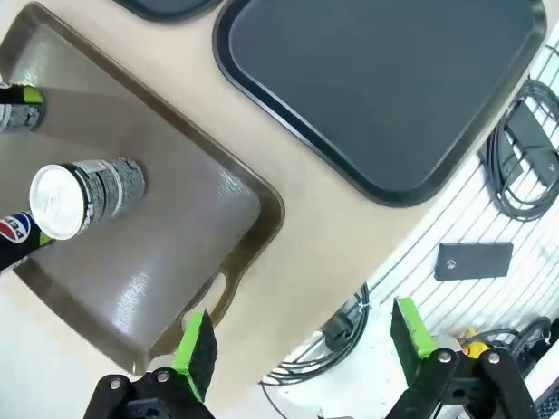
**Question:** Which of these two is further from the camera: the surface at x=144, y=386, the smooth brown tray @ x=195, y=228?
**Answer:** The smooth brown tray @ x=195, y=228.

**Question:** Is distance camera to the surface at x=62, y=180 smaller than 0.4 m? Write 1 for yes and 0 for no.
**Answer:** 1

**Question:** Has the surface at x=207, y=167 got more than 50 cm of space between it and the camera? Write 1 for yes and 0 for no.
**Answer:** 0

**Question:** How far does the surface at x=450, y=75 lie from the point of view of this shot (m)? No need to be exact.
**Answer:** 0.28 m.

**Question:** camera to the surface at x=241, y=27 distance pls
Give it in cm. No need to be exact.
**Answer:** 27 cm.

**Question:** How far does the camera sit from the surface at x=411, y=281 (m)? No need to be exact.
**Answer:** 0.49 m.

